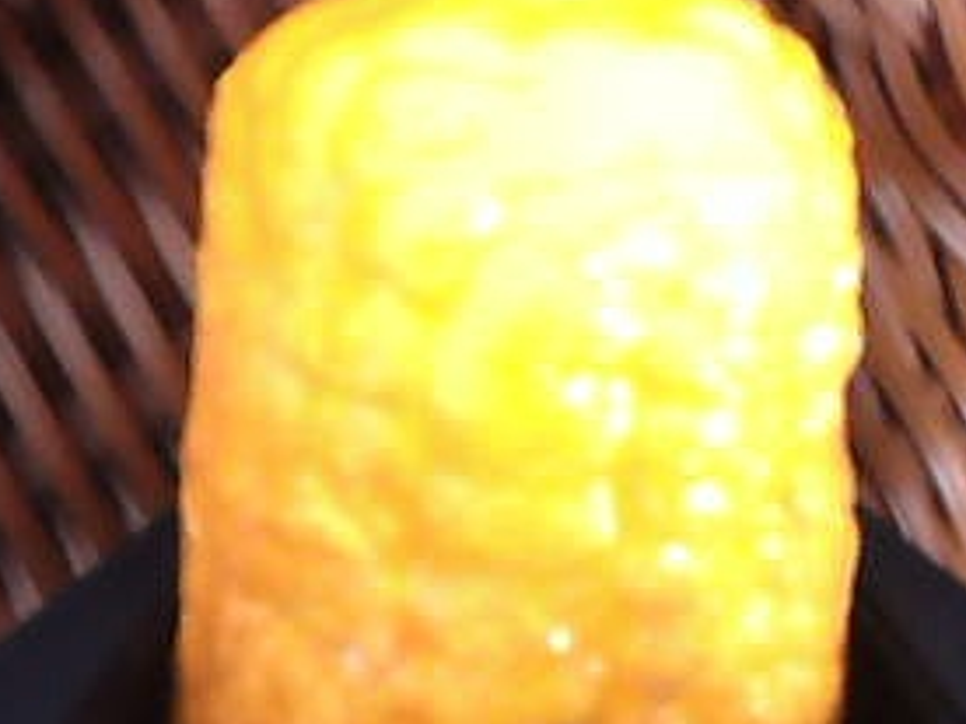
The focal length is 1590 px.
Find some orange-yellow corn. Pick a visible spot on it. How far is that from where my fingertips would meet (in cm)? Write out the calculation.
Where the fingertips would meet: pixel (529, 523), depth ~ 12.3 cm
Orange-yellow corn: pixel (523, 452), depth ~ 7.9 cm
Forward = object depth - fingertip depth = 7.9 - 12.3 = -4.4 cm
Right of the fingertips ~ -0.1 cm
Down from the fingertips ~ -1.4 cm
Total distance = sqrt(forward**2 + right**2 + down**2) = sqrt((-4.4)**2 + (-0.1)**2 + (-1.4)**2) = 4.6 cm
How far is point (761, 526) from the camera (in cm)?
8.3
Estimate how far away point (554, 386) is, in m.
0.079
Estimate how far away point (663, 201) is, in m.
0.081
